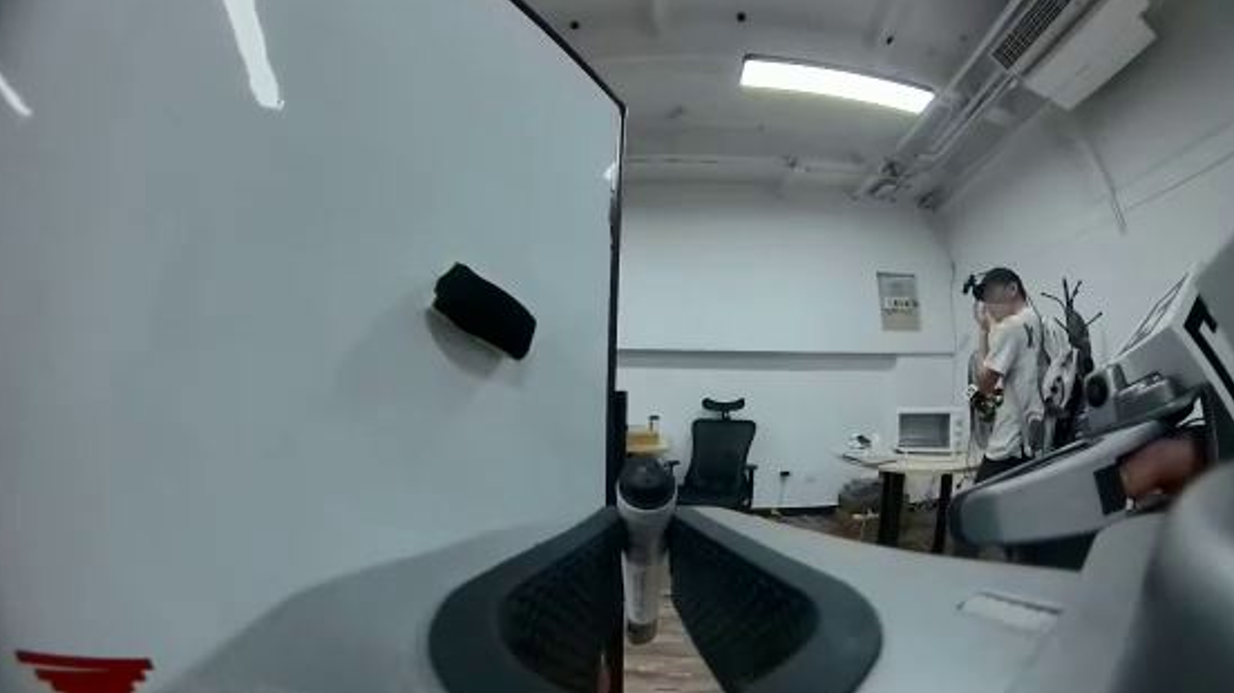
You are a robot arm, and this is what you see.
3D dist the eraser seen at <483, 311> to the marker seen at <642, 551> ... 28.5 centimeters.
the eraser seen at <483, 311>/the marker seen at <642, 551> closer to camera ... The marker.
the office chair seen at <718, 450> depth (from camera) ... 257.8 centimeters.
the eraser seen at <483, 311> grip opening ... 5.6 centimeters.
